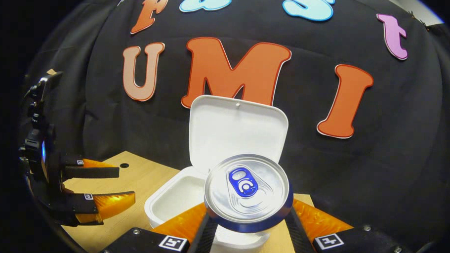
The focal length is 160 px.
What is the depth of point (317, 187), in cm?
64.1
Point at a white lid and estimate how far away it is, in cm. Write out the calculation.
Position in the image: (237, 126)
Edge pixels: (189, 131), (284, 143)
Apparent size = √((284 - 189)² + (143 - 131)²) = 96 px
Actual size ≈ 19.3 cm
Depth = focal length × actual size / apparent size = 160 × 19.3 / 96 = 32.2 cm
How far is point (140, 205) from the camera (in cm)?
43.3
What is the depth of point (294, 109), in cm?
50.3
